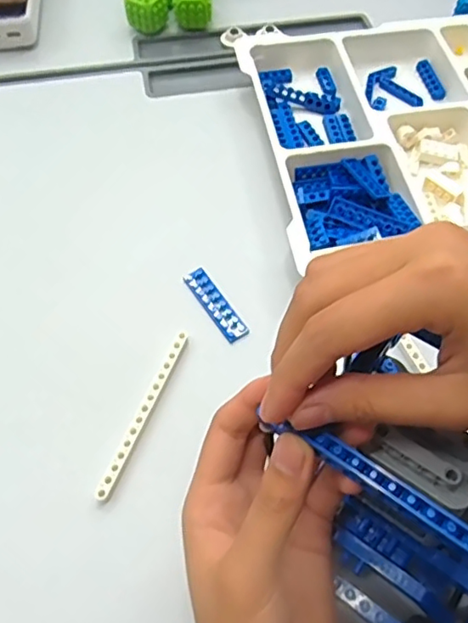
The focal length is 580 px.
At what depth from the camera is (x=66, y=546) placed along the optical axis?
0.36m

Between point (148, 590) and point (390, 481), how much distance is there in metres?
0.19

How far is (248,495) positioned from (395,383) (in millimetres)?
94

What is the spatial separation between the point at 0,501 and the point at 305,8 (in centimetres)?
54.0

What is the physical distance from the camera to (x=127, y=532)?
35.9 cm

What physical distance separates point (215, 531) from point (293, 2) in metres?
0.55

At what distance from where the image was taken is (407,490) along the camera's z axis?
0.21 meters

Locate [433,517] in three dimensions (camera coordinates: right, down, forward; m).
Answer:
(0.072, 0.074, 0.208)

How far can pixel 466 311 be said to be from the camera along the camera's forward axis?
0.589 ft

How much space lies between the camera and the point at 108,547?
356 millimetres

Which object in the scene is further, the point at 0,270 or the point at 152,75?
the point at 152,75

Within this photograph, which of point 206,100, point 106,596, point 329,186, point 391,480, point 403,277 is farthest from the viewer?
point 206,100

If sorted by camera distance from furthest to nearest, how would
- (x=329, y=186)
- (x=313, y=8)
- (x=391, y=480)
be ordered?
(x=313, y=8), (x=329, y=186), (x=391, y=480)

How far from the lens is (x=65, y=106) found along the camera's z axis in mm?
537

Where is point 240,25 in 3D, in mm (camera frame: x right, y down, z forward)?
(7, -289, 577)

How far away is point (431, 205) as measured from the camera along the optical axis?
1.480ft

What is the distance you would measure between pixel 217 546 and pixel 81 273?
11.15 inches

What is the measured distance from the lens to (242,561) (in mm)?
228

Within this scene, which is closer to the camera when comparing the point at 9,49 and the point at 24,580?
the point at 24,580

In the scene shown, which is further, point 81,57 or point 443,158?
point 81,57

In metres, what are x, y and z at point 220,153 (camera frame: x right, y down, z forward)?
(-0.011, -0.137, 0.499)

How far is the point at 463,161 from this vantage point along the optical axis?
0.47m

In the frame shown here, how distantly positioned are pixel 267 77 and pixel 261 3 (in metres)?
0.13
